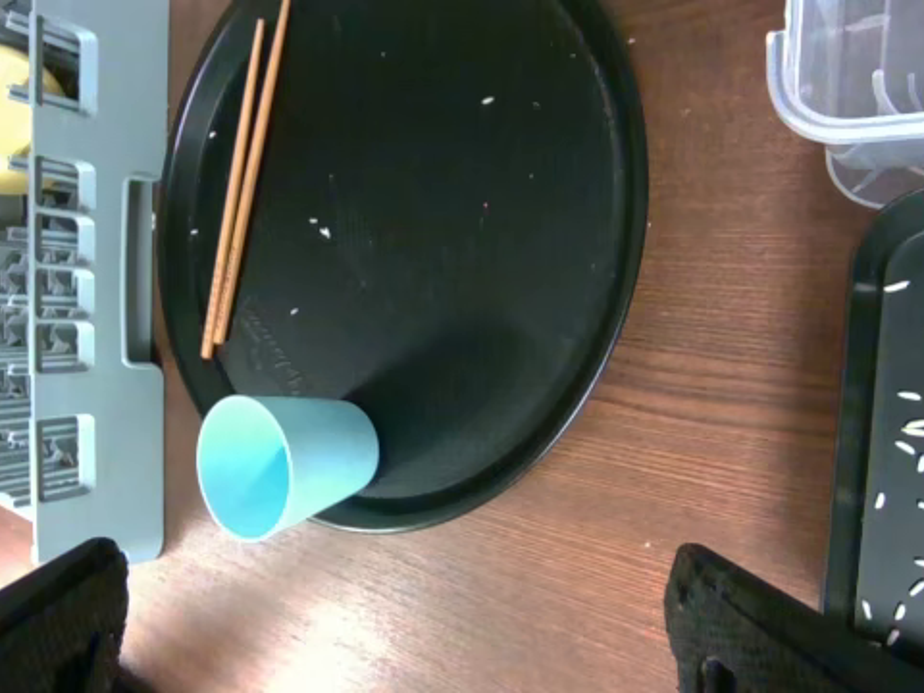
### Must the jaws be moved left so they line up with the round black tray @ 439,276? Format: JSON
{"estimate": false}

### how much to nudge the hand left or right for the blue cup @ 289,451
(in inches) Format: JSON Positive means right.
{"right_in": -2.0}

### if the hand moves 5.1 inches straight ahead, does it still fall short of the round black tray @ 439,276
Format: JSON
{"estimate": true}

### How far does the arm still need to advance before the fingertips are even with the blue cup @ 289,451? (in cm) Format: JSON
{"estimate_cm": 18.3}

